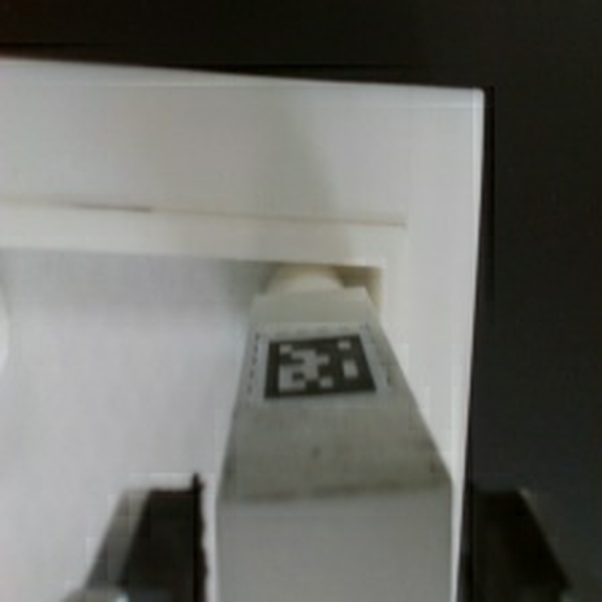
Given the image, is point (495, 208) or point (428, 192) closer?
point (428, 192)

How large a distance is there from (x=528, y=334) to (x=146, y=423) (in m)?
0.136

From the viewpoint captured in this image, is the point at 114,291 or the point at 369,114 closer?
the point at 369,114

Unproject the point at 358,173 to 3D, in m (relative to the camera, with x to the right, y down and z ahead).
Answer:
(0.014, -0.019, 0.115)

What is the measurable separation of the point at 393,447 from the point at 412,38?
97 mm

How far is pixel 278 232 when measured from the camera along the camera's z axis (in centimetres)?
11.6

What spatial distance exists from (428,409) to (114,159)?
0.095m

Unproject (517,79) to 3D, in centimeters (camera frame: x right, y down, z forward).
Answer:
(7.1, -4.1, 14.3)

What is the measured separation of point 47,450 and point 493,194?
0.529 feet

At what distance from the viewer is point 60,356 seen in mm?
143

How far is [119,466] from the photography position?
0.148m

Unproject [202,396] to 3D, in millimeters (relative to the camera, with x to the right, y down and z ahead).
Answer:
(-35, 20, 147)

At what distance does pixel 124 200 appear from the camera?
11.4 cm

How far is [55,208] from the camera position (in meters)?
0.114

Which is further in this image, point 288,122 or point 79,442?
point 79,442

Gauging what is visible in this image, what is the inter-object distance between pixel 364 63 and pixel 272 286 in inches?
2.01

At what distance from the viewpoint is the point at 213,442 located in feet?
0.488

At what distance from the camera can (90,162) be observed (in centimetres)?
11.3

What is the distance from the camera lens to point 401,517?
0.063 metres

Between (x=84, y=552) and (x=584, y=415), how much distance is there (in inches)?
7.22

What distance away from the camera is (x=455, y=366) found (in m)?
0.121
